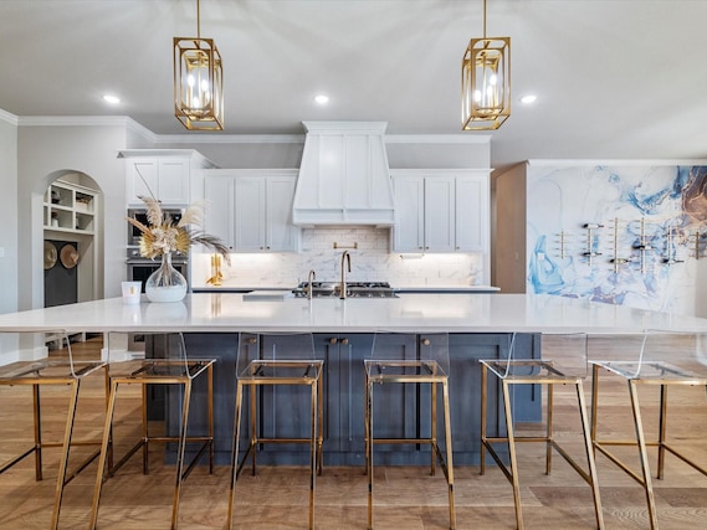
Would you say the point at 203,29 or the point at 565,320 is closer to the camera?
the point at 565,320

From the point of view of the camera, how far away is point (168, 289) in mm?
2693

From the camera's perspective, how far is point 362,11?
2700 millimetres

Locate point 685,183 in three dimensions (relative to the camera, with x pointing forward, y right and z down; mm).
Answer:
(6510, 5346, -1321)

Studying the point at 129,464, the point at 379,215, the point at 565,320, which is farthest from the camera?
the point at 379,215

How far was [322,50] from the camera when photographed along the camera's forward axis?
318cm

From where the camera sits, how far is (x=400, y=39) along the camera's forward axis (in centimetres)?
303

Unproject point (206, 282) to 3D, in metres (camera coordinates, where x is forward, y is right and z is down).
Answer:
(5.20, -1.90, 0.23)

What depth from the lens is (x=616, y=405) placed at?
3331mm

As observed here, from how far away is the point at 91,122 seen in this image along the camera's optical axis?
465 centimetres

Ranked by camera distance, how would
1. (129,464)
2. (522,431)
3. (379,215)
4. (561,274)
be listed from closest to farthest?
(129,464) < (522,431) < (379,215) < (561,274)

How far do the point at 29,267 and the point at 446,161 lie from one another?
5.28 m

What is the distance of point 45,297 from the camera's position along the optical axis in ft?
17.8

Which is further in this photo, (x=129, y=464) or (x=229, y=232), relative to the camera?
(x=229, y=232)

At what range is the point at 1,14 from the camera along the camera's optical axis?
8.93 ft

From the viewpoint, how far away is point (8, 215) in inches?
181

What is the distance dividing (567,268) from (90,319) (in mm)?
6672

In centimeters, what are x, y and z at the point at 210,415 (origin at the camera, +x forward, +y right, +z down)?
(216, -77, 81)

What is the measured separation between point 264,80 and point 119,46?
3.76 feet

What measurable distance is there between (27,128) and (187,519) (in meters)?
4.97

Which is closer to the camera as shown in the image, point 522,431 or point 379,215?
point 522,431

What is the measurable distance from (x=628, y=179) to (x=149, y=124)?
7.13m

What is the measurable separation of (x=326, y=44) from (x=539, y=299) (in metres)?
2.50
